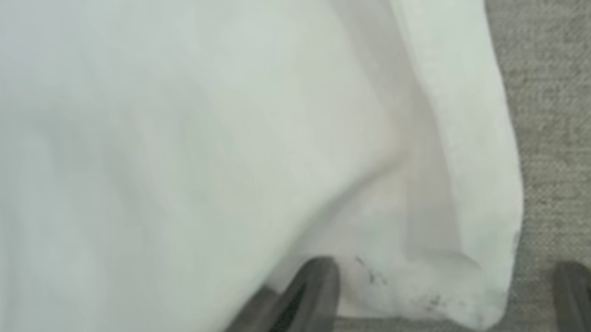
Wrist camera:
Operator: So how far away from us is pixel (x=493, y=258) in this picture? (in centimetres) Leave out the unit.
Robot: 8.2
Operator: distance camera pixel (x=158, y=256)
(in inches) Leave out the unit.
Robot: 4.0
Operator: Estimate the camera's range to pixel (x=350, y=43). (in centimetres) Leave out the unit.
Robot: 9.5
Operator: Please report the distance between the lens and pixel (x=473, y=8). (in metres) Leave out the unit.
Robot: 0.088
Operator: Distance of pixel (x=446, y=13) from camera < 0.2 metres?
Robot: yes
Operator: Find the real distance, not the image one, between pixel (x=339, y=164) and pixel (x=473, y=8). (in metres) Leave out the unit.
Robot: 0.034
